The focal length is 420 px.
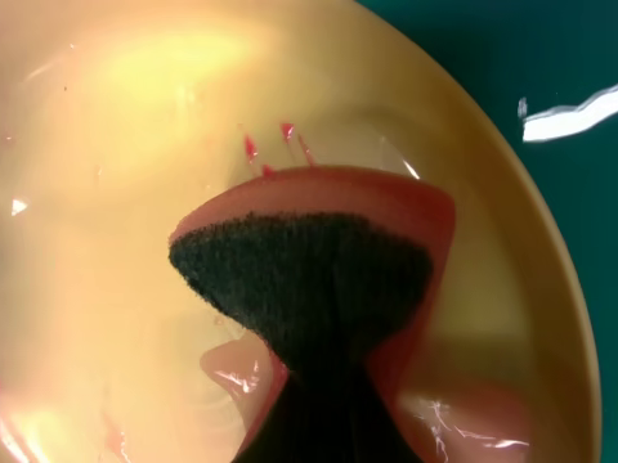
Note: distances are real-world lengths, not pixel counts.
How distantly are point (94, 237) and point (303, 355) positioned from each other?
0.07 m

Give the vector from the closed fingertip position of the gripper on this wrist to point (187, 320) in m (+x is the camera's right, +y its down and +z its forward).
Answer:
(-0.037, -0.010, 0.020)

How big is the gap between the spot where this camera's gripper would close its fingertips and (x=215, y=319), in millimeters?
36

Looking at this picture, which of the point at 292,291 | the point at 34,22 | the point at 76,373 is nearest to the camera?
the point at 292,291

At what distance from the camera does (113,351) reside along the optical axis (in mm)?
122

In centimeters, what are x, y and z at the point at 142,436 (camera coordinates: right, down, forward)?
(-4.8, 6.0, 12.3)

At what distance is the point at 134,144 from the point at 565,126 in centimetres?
10.1

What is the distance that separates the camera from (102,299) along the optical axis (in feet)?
0.40

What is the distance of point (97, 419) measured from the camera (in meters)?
0.13

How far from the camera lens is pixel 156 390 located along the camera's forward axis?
12.0 centimetres

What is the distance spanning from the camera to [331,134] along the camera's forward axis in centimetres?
9.4

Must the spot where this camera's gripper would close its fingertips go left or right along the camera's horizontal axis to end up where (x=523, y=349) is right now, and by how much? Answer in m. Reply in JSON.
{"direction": "right", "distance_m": 0.044}

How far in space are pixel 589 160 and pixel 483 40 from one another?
0.03 metres

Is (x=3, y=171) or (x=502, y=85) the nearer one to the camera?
(x=502, y=85)

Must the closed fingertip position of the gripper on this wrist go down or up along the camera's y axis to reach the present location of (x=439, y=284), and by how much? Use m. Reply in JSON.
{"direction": "up", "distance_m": 0.023}

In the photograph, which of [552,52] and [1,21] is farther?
[1,21]

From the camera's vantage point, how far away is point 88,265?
12.0cm

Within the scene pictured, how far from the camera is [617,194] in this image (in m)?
0.08

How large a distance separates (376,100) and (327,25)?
0.02 metres

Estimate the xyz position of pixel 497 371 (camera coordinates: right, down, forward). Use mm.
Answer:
(43, 32, 93)

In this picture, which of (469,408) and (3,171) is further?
(3,171)

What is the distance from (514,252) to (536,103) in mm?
31

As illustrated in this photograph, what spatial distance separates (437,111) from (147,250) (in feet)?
0.27

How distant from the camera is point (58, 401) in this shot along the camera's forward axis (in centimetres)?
13.1

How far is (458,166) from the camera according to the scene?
0.09 m

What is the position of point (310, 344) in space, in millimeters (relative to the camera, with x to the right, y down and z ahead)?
(0, 21, 78)

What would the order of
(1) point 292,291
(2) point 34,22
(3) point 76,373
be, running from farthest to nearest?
(3) point 76,373
(2) point 34,22
(1) point 292,291
